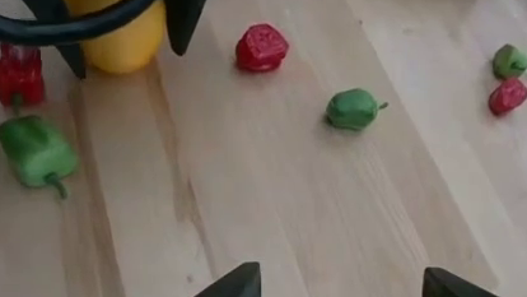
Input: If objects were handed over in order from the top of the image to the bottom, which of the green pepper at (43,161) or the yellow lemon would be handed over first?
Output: the yellow lemon
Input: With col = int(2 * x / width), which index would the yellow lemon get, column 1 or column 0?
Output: column 0
